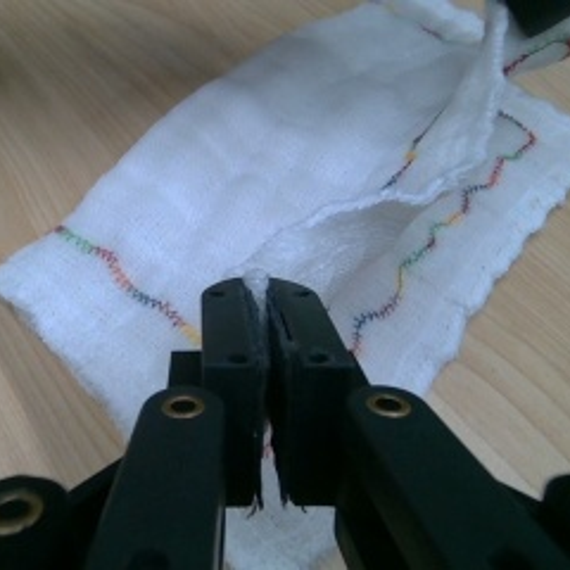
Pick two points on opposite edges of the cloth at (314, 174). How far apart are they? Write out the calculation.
Real size ≈ 14.9 cm
Opposite edges: (226, 77), (459, 334)
Size in the image = √((459 - 226)² + (334 - 77)²) = 347 px
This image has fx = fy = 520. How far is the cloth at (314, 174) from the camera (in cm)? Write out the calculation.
Distance = focal length × real size / size in the image = 520 × 14.9 / 347 = 22.3 cm
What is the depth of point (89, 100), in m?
0.232
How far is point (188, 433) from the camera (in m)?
0.064
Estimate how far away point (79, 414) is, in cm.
16.0
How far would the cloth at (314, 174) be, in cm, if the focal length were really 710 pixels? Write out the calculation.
Distance = focal length × real size / size in the image = 710 × 14.9 / 347 = 30.5 cm
